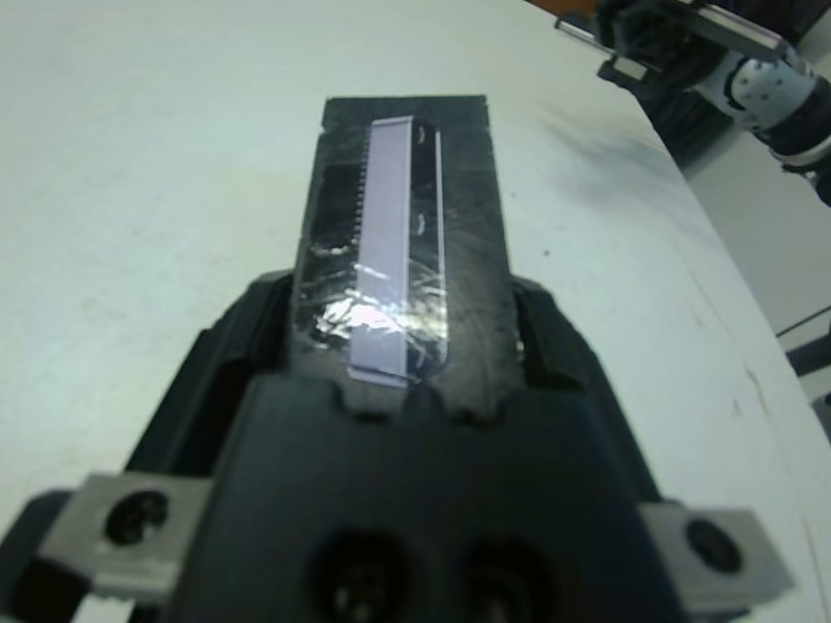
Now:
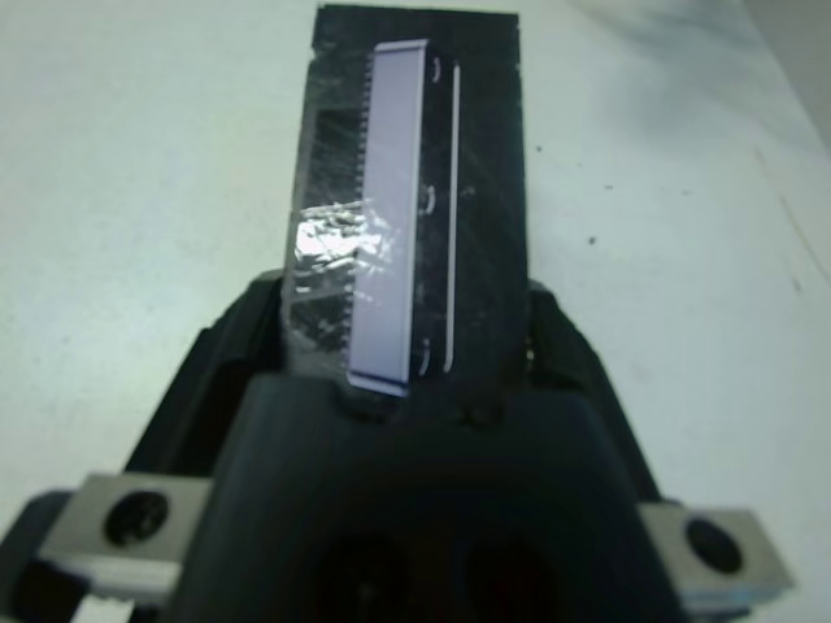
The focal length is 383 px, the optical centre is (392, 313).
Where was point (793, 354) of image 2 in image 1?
[687, 370]
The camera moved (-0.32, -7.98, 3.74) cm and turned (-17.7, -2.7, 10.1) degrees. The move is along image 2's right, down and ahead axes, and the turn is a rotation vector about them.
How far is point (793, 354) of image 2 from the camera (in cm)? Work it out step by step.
Match in image 1: (687, 370)
Lens distortion: too large to triangulate
Depth by eye: about 16.1 cm
